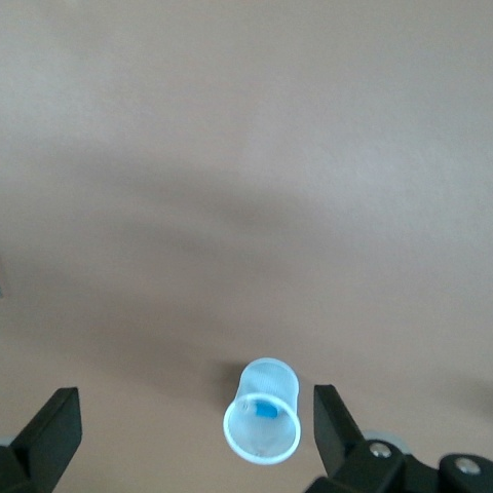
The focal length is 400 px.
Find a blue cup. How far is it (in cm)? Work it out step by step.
Pixel: (263, 425)
Endpoints: (261, 358), (261, 464)
Apparent size = 464 - 358 = 106 px
True size ≈ 13.1 cm
Distance from the camera = focal length * true size / apparent size = 400 * 13.1 / 106 = 49.4 cm
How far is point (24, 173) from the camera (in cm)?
58.8
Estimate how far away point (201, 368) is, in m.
0.575
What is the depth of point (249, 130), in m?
0.508
